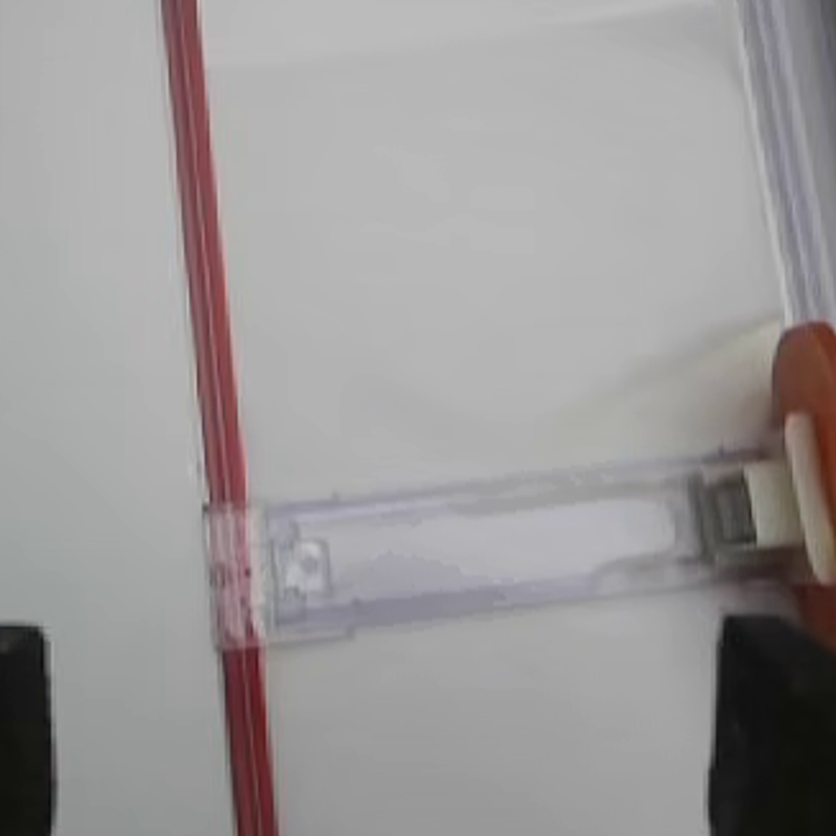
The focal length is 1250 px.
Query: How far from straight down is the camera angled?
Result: 8 degrees.
